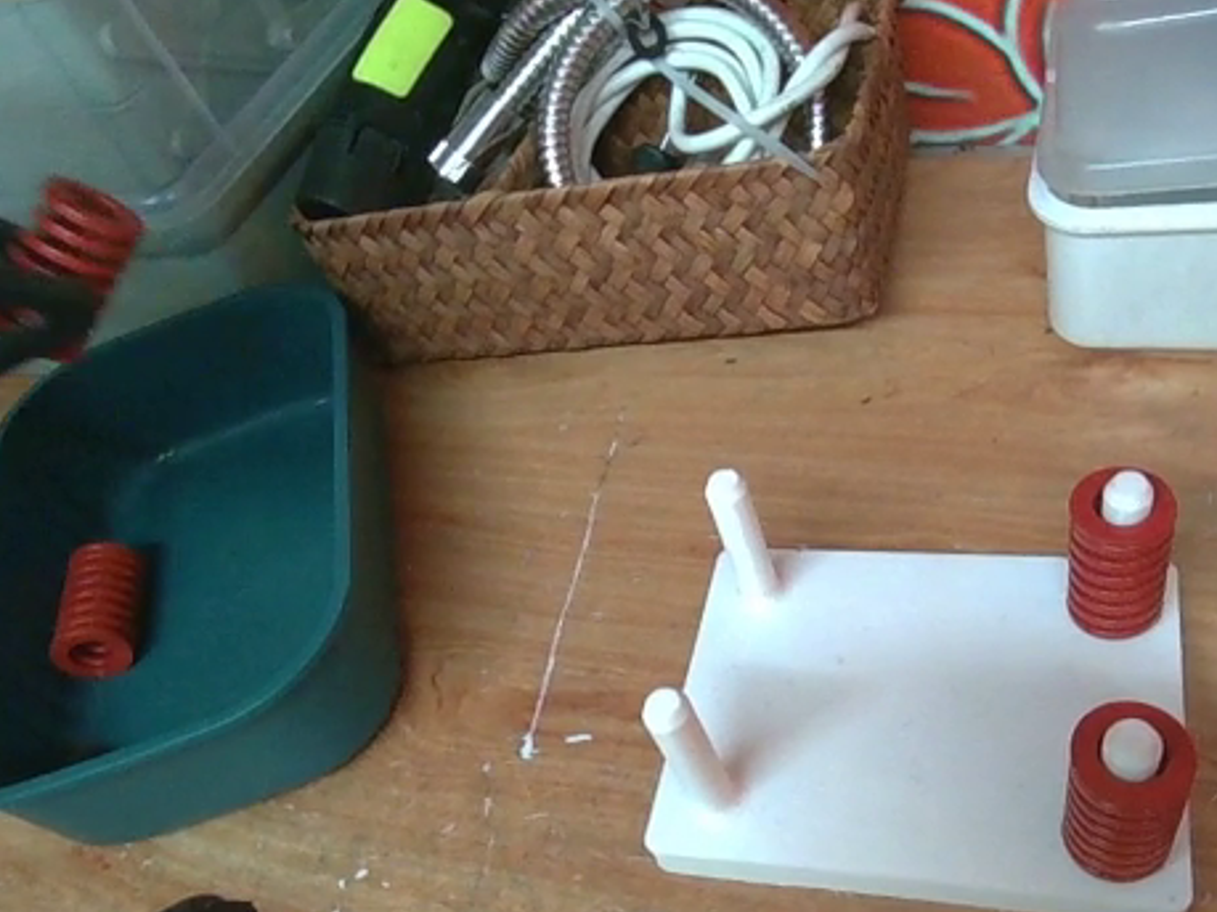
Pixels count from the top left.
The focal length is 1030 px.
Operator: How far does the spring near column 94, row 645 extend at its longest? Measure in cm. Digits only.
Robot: 5.8
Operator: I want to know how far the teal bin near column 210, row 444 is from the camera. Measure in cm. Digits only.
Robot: 50.8
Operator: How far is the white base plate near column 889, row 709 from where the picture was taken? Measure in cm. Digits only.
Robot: 33.1
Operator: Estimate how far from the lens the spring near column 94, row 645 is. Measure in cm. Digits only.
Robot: 42.4
